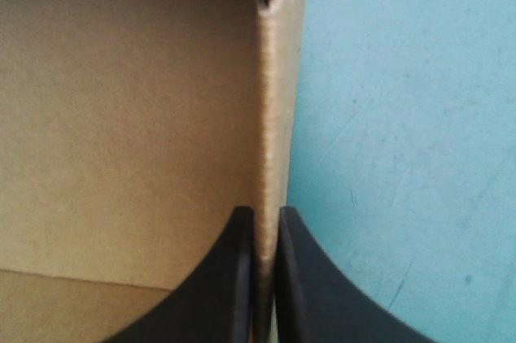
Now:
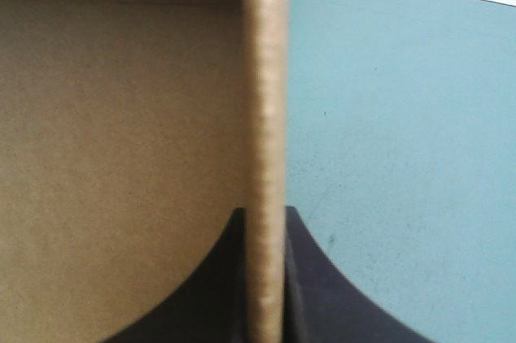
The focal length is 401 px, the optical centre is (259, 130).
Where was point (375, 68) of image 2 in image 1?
out of view
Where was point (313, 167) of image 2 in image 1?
[498, 95]
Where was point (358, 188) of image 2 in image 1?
out of view
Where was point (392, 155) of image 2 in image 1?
out of view
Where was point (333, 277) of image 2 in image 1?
on the gripper
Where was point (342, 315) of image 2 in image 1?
on the gripper
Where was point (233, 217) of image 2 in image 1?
on the gripper
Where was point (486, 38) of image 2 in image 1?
out of view
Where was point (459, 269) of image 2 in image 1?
out of view
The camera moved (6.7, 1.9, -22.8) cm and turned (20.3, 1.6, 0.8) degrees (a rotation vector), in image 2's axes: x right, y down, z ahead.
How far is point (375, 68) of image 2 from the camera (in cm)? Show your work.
Match in image 1: out of view, so can't triangulate
Depth by eye ~ 49.9 cm
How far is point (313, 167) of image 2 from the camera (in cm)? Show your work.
Match in image 1: (498, 95)
Lens distortion: small
Corrected for the turn = (498, 95) rotated by (-20.3, -1.6, -0.8) degrees = (491, 236)
Shift in x = 491 - 313 = 178 px
Pixels from centre = 491 - 259 = 232 px
Depth = (focal length * move right - pixels from centre * move ahead) / shift = (401 * 6.7 - 232 * (-22.8)) / 178 = (2686.7 - (-5289.6)) / 178 = 7976.3 / 178 = 44.8 cm
